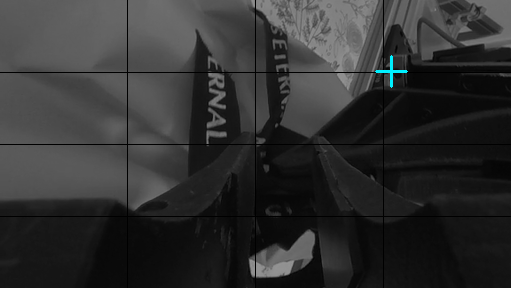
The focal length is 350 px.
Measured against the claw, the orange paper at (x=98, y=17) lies left.
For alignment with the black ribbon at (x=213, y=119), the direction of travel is left.
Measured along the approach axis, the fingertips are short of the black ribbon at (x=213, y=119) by 0.019 m.
